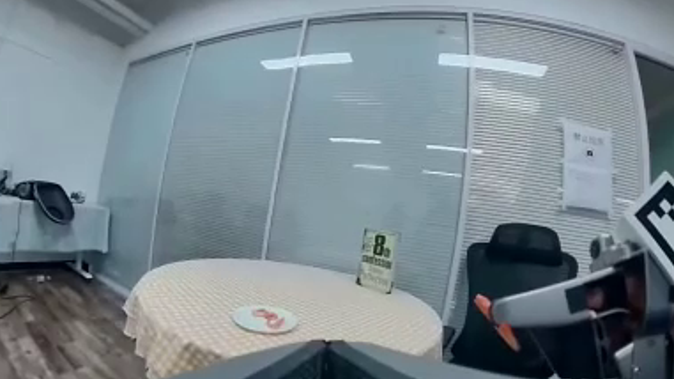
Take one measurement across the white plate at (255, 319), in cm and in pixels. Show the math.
Physical size ≈ 15.2 cm
Edge pixels: (234, 319), (298, 319)
Apparent size = 298 - 234 = 64 px
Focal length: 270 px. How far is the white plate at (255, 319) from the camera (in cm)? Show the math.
Depth = focal length * physical size / apparent size = 270 * 15.2 / 64 = 64.1 cm
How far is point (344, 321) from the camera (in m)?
0.68
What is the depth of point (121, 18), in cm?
203.8
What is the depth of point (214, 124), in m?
1.87
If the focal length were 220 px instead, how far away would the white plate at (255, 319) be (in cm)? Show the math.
Depth = focal length * physical size / apparent size = 220 * 15.2 / 64 = 52.2 cm
